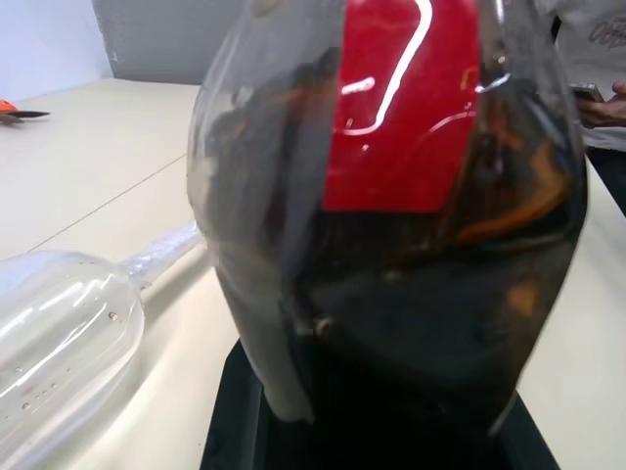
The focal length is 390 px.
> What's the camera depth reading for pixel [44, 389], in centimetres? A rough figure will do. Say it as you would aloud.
thirteen centimetres
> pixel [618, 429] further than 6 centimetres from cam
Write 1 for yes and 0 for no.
1
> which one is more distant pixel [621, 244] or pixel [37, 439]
pixel [621, 244]
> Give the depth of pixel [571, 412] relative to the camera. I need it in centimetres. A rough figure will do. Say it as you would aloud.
fifteen centimetres
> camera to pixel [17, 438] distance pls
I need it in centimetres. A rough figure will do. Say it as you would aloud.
thirteen centimetres
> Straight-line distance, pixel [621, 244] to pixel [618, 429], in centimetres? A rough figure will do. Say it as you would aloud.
fifteen centimetres
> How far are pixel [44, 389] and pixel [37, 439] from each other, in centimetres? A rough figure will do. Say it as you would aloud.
two centimetres
